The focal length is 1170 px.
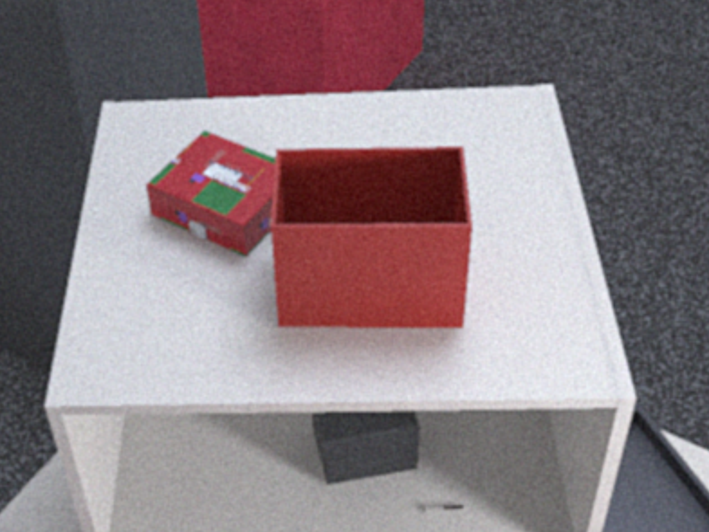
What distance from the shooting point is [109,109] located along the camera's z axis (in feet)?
2.901

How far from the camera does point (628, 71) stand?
2.865 meters

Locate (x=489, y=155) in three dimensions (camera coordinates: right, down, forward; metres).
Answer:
(0.095, -0.078, 0.842)

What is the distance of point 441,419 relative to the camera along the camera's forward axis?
90.4 cm

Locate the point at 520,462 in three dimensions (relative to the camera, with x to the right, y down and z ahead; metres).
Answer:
(0.119, 0.143, 0.878)

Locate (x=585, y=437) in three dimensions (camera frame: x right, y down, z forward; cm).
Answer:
(14.8, 11.1, 78.8)

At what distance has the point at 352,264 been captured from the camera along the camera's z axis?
0.689 m

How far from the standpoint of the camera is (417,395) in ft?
2.271

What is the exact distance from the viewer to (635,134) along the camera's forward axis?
2700 mm

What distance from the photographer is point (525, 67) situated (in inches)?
113.45

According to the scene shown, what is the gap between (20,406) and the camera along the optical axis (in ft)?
7.070

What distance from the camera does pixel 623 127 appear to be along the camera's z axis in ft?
8.920
